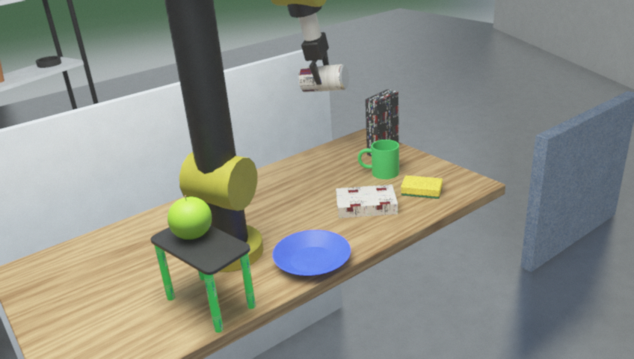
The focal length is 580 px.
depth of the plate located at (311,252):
4.0 feet
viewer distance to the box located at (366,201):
4.4 feet
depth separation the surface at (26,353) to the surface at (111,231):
1.1 feet
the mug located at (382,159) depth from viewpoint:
4.8 feet
